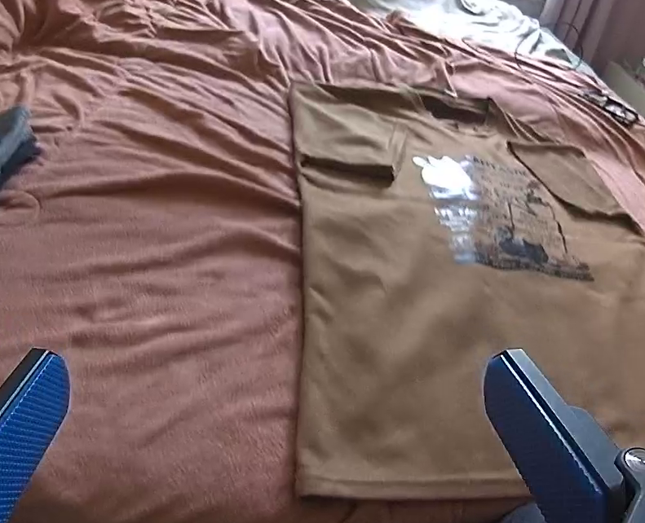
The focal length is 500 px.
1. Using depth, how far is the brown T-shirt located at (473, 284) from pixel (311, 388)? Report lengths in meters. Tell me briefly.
Close to 0.209 meters.
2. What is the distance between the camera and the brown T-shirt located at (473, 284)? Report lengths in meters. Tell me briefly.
It's 0.467 meters away.
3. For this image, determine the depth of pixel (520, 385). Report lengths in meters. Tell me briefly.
I'd say 0.101 meters.
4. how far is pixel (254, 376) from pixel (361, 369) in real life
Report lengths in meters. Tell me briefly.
Roughly 0.078 meters in a straight line.
